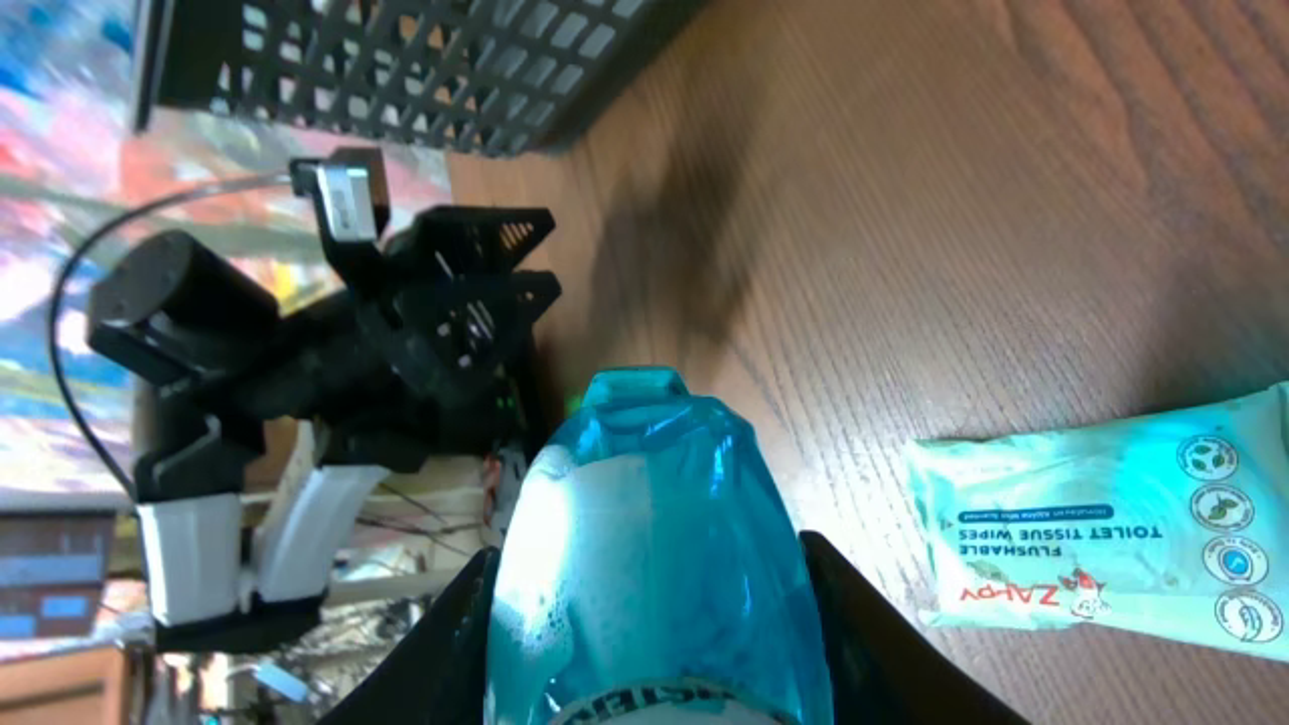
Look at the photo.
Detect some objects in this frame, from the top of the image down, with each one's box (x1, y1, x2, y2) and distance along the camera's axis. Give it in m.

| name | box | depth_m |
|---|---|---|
| black plastic basket | [135, 0, 701, 155] | 0.416 |
| teal wet wipes pack | [908, 383, 1289, 661] | 0.203 |

